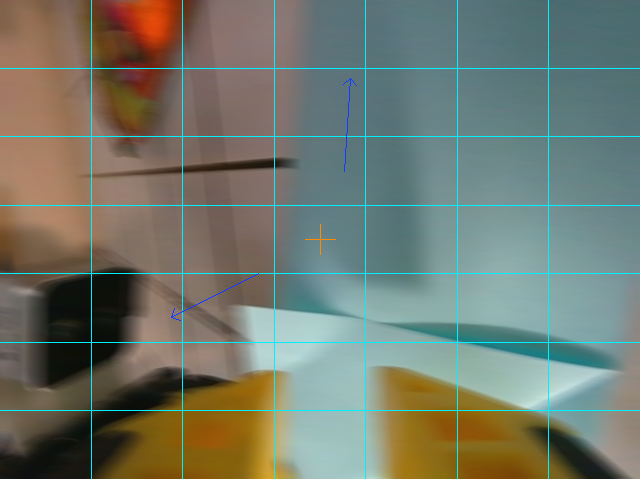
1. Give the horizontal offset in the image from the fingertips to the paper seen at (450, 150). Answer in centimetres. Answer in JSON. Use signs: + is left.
{"left_cm": -3.2}
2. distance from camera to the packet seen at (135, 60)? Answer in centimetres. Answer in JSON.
{"answer_cm": 21.8}
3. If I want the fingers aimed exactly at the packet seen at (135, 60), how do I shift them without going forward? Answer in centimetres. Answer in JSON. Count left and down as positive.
{"left_cm": 10.5, "down_cm": -6.7}
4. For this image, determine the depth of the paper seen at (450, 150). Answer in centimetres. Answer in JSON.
{"answer_cm": 10.4}
